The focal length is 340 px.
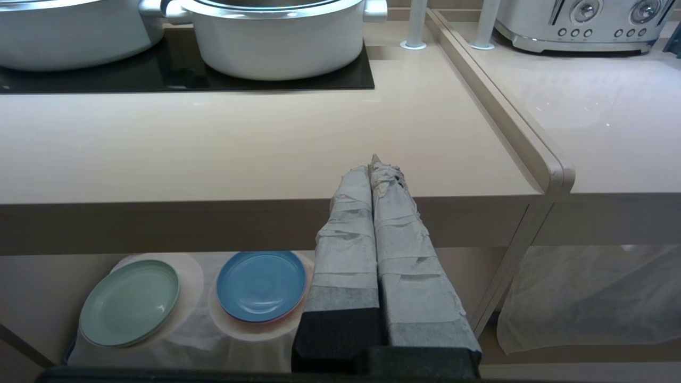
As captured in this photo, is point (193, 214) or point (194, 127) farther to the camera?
point (194, 127)

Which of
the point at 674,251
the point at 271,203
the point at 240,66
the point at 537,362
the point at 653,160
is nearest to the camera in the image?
the point at 271,203

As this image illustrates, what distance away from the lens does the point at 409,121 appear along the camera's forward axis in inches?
19.17

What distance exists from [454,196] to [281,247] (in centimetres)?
21.0

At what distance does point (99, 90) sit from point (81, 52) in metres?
0.102

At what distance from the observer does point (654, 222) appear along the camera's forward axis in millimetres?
407

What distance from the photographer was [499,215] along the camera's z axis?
1.282 feet

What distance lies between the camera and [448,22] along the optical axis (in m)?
0.846

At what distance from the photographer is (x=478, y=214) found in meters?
0.388

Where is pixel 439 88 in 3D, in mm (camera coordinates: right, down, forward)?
(166, -179, 570)

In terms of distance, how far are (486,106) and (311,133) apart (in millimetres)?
267

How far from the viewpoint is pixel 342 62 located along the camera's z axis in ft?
1.979

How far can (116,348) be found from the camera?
65.5 centimetres

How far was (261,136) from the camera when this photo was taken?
1.496 ft

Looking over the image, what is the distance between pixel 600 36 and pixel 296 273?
78.2 cm

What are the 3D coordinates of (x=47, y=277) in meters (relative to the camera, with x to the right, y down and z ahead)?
(-0.563, 0.159, 0.651)

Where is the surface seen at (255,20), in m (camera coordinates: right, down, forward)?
(-0.126, -0.257, 0.500)

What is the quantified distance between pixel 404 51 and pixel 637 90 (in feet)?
1.351

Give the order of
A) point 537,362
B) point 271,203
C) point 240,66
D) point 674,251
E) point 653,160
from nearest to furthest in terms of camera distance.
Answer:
point 271,203, point 653,160, point 240,66, point 674,251, point 537,362

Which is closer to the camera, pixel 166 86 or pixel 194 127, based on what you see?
pixel 194 127

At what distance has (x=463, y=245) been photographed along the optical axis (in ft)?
1.391

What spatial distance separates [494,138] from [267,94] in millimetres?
350

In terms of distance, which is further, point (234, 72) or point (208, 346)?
point (208, 346)
